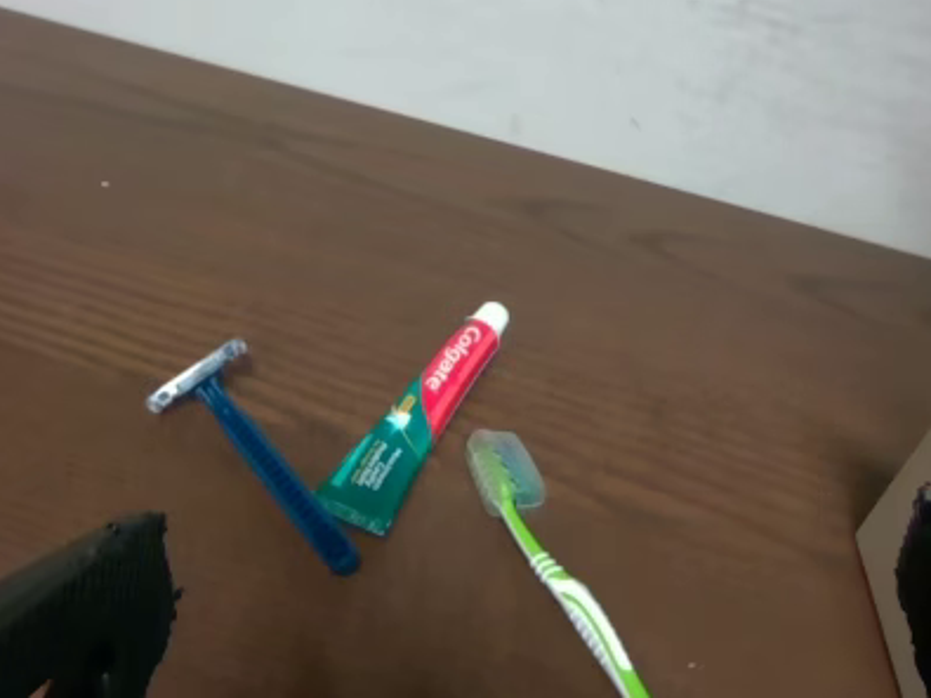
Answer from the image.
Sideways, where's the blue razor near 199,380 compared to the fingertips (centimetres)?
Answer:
Around 13.6 cm to the left.
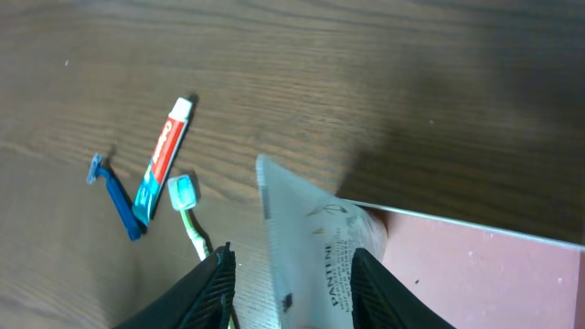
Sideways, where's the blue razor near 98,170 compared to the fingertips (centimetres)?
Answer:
Around 24.0 cm to the left.
